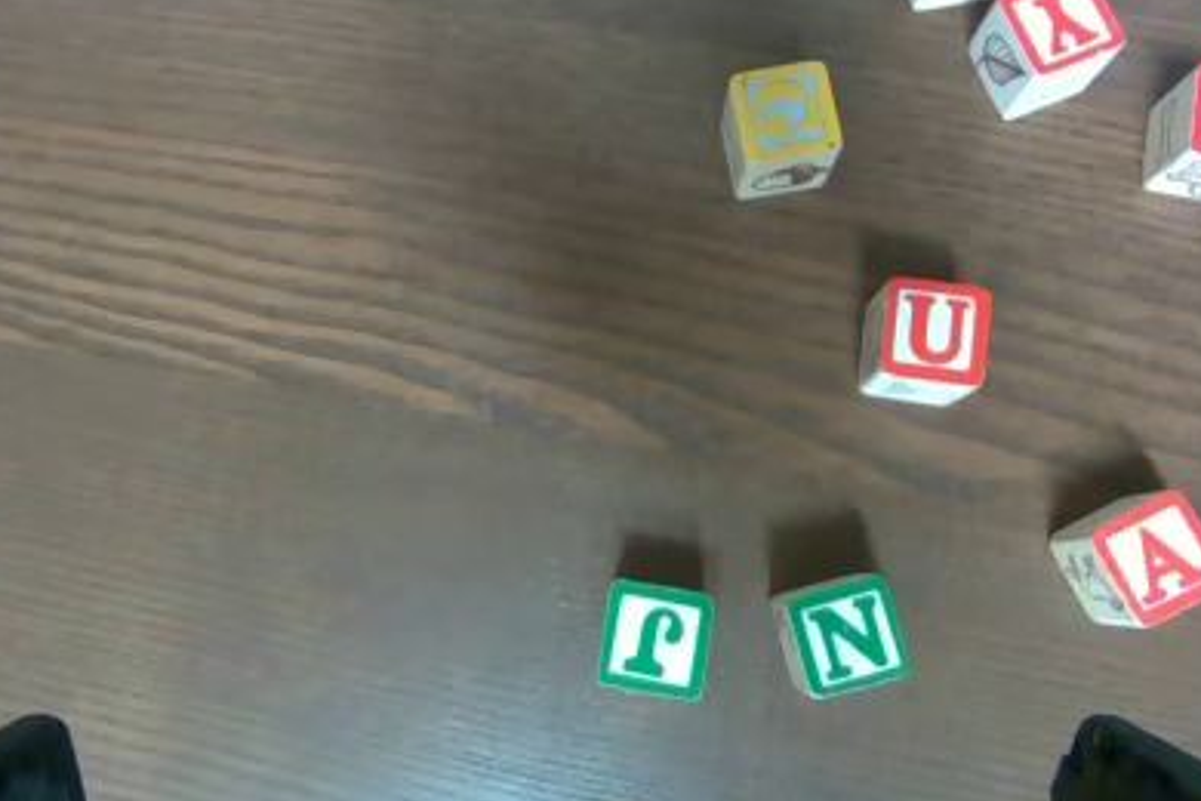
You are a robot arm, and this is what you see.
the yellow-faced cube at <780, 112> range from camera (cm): 31
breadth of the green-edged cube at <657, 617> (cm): 3
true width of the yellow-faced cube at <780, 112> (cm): 3
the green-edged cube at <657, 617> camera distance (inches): 11
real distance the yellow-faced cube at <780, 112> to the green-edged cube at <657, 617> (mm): 160
